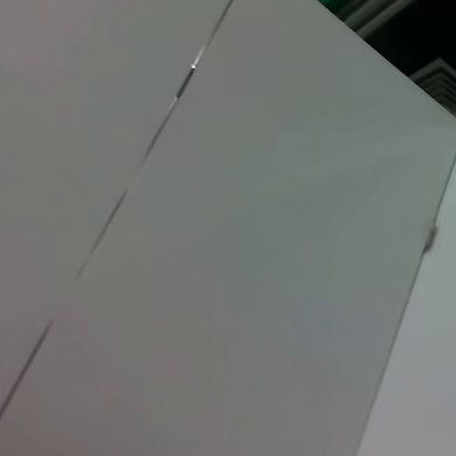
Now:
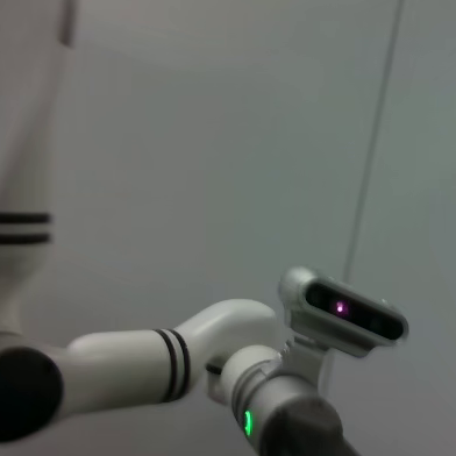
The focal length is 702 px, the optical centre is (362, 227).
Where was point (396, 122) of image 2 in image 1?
[170, 152]
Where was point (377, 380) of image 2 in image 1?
[61, 451]
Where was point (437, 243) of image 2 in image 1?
[188, 299]
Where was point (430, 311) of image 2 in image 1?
[157, 377]
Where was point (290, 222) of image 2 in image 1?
out of view
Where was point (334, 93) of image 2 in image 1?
[100, 100]
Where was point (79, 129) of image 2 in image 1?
out of view
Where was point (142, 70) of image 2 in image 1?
out of view
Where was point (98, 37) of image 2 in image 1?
out of view
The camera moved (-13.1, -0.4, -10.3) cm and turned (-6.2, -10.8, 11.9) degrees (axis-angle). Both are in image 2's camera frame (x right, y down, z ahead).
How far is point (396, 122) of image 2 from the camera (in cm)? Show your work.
In image 1: (170, 152)
Lens distortion: small
Without the rotation = (170, 152) rotated by (6.2, 10.8, -11.9) degrees = (286, 105)
Shift in x = 286 - 396 = -110 px
Pixels from centre = 286 - 362 = -76 px
Depth = (focal length × move right - pixels from centre × move ahead) / shift = (702 × (-13.1) - (-76) × (-10.3)) / (-110) = (-9196.2 - 782.8) / (-110) = -9979 / (-110) = 90.7 cm
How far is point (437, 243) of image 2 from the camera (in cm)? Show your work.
In image 1: (188, 299)
Lens distortion: small
Without the rotation = (188, 299) rotated by (6.2, 10.8, -11.9) degrees = (334, 242)
Shift in x = 334 - 437 = -103 px
Pixels from centre = 334 - 362 = -28 px
Depth = (focal length × move right - pixels from centre × move ahead) / shift = (702 × (-13.1) - (-28) × (-10.3)) / (-103) = (-9196.2 - 288.4) / (-103) = -9484.6 / (-103) = 92.1 cm
